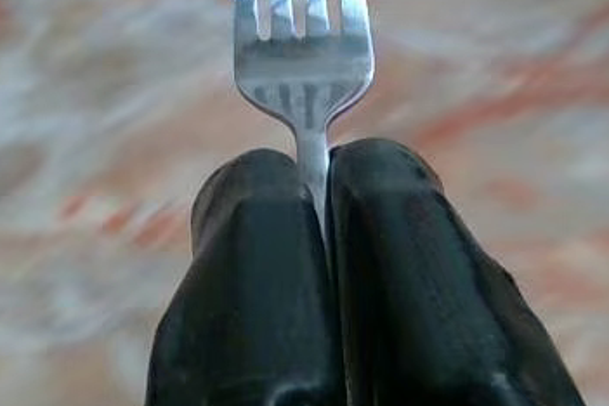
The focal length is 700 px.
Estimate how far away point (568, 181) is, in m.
0.322
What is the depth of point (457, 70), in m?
0.422
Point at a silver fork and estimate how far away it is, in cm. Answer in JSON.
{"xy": [307, 77], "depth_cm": 11.7}
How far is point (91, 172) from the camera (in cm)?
33.6
